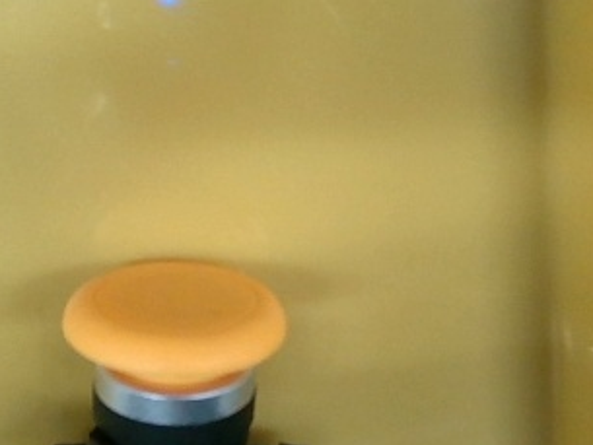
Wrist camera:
point x=407, y=205 z distance from camera (mm): 153
point x=70, y=138 distance to camera (mm): 140
the yellow tray @ x=191, y=39 ↔ point x=70, y=138 distance (mm): 30
depth to the yellow tray @ x=191, y=39 (mm): 137
distance from camera to point x=525, y=16 (mm): 143
point x=24, y=156 distance from viewpoint (mm): 139
camera depth of point x=473, y=220 (mm): 156
